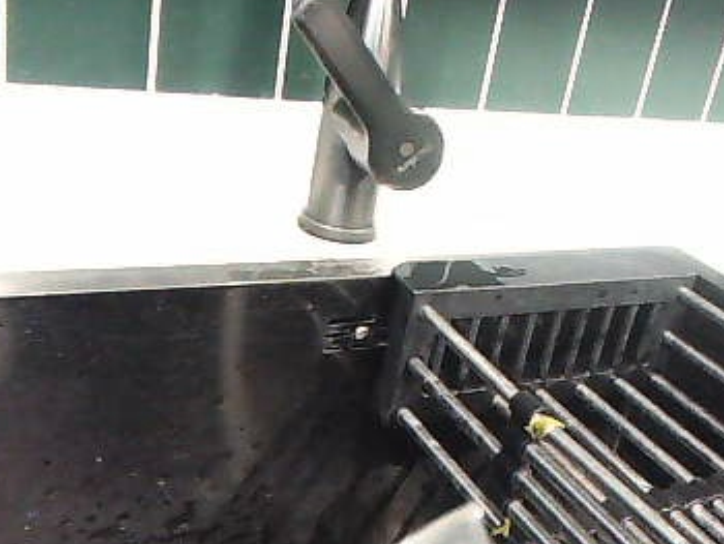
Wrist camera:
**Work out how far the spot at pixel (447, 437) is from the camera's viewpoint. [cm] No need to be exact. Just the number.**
50

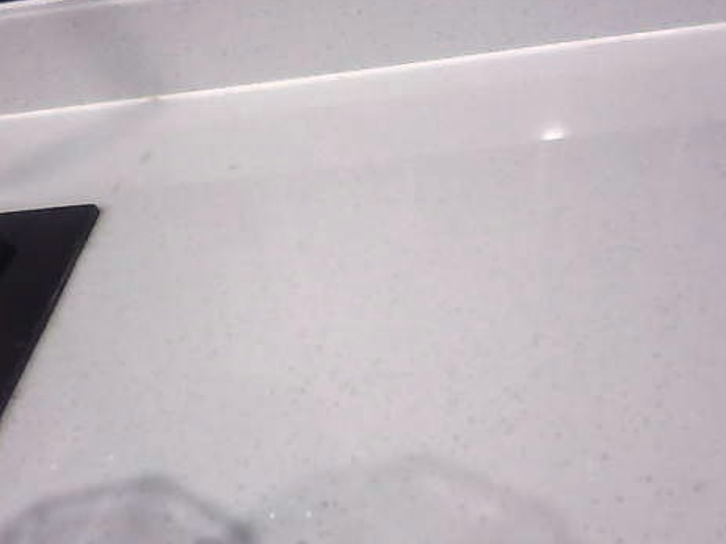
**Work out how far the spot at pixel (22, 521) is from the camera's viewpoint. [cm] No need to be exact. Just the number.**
17

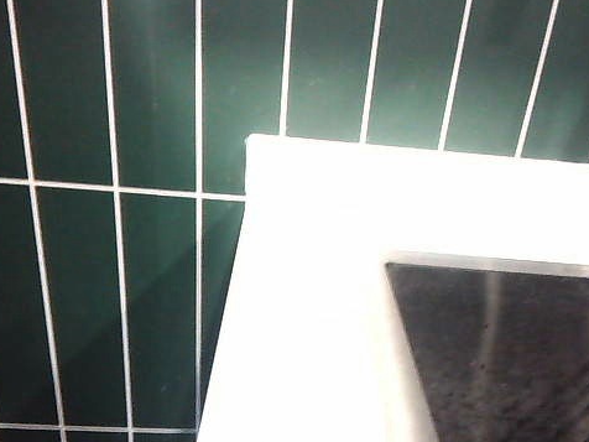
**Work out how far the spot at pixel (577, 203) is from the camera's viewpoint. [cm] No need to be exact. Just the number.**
55

